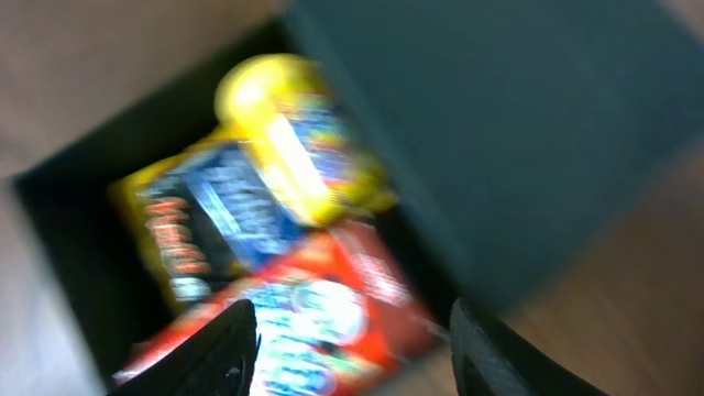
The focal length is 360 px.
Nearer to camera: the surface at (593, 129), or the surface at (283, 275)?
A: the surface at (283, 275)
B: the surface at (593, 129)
A

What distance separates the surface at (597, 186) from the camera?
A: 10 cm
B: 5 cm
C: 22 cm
C

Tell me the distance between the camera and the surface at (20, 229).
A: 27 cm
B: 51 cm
A

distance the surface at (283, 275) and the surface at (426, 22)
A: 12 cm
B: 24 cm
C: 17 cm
C

